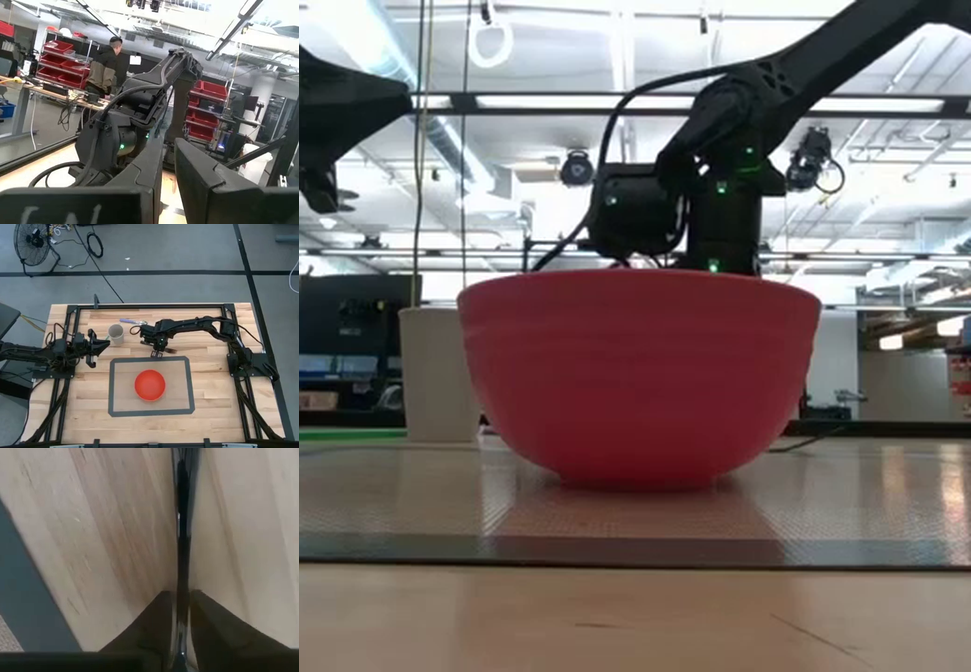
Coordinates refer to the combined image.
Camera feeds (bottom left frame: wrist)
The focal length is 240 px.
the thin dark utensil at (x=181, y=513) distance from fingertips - 4.0 centimetres
